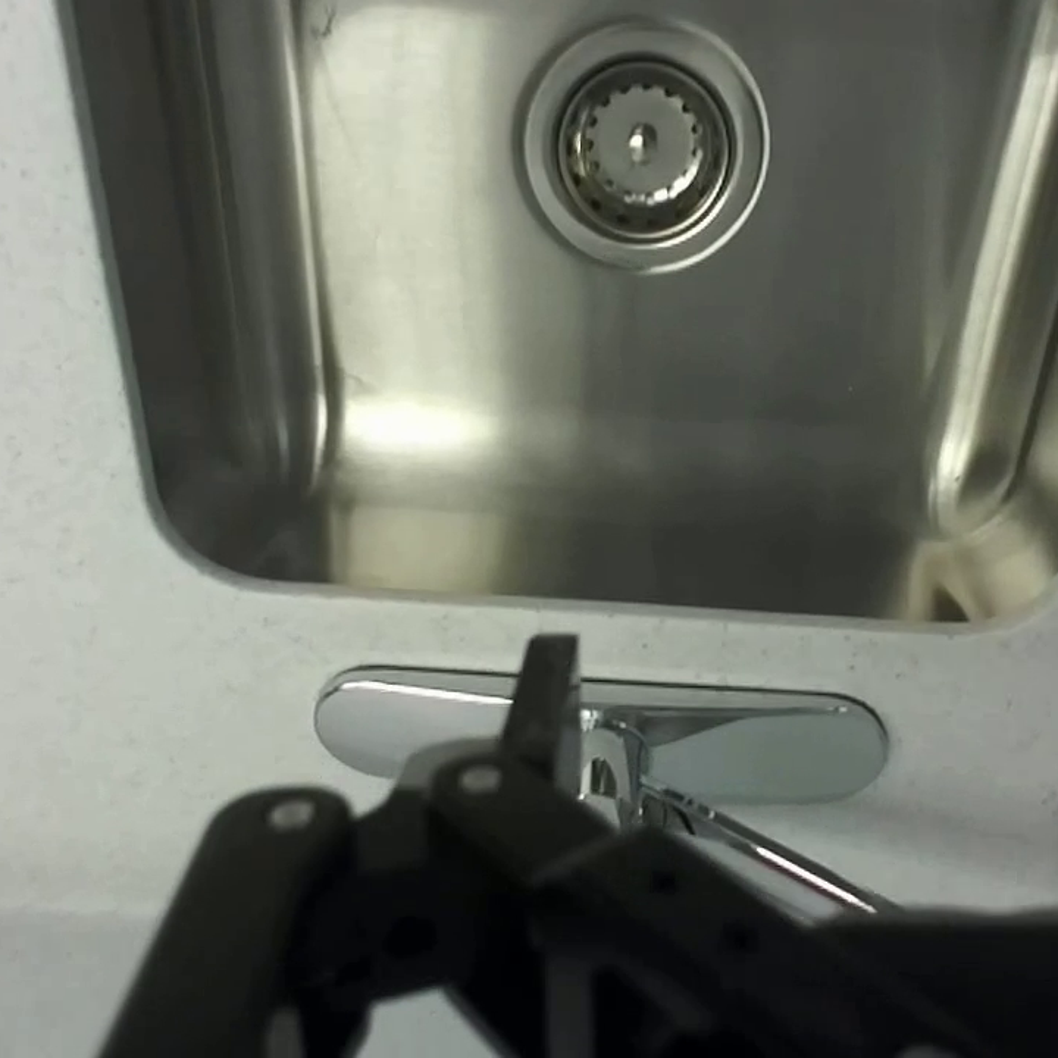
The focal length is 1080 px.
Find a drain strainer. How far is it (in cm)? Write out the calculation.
Location: (641, 130)
Endpoints: (522, 146), (764, 146)
Span in pixels = 764 - 522 = 242 px
Actual span ≈ 11.7 cm
Depth = focal length * actual span / span in pixels = 1080 * 11.7 / 242 = 52.2 cm
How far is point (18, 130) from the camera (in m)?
0.360
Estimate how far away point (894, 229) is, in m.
0.536
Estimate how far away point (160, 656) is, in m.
0.472
